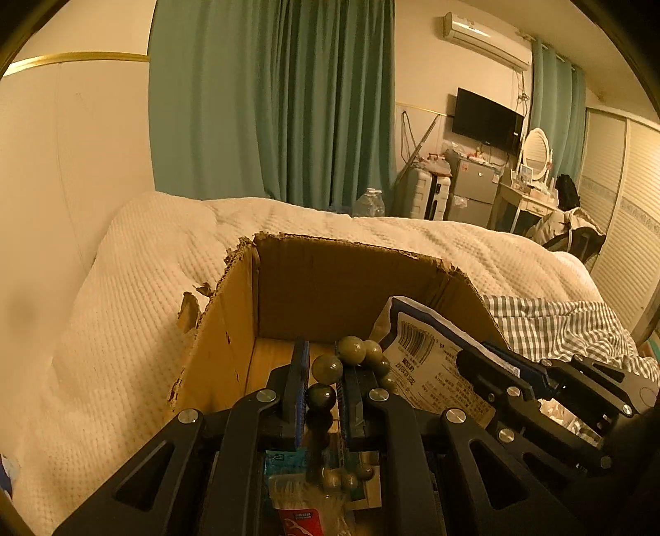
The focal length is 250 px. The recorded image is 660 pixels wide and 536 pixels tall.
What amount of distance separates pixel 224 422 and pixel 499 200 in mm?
2477

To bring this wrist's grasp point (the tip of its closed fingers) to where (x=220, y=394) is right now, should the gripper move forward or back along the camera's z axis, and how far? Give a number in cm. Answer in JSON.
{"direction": "forward", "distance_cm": 2.5}

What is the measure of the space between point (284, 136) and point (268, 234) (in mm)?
2029

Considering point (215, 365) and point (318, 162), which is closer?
point (215, 365)

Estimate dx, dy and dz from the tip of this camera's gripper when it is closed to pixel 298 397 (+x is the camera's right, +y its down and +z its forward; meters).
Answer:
(-0.007, 0.004, -0.052)

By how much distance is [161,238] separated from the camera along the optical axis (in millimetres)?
406

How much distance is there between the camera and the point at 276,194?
6.146ft

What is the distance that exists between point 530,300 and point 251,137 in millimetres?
1487

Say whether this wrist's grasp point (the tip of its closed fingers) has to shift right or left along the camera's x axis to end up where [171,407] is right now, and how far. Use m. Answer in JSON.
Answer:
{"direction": "left", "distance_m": 0.066}

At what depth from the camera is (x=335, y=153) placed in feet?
6.393

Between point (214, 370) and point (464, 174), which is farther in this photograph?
point (464, 174)

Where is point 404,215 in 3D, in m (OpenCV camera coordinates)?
(0.657, -0.525, 1.854)

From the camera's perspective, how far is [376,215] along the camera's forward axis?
1.663 m

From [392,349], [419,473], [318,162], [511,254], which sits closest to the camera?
[419,473]

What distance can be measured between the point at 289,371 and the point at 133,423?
20.5cm

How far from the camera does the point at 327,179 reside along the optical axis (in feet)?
6.820

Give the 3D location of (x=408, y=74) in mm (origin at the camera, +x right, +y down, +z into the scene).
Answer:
(716, -1680, 1428)

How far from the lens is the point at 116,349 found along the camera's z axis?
0.737 ft

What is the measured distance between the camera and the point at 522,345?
303mm

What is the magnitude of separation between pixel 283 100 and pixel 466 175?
155.0 centimetres

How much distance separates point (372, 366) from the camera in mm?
101

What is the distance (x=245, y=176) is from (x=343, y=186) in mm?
1015

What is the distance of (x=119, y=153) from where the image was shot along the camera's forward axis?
424 mm

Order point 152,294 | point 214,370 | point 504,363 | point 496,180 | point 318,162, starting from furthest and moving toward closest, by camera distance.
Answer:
1. point 318,162
2. point 496,180
3. point 152,294
4. point 214,370
5. point 504,363

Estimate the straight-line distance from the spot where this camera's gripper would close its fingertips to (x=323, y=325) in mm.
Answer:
158

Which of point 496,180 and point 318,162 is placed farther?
point 318,162

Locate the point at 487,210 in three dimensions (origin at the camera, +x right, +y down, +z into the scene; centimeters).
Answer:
(134.0, -58.3, 165.3)
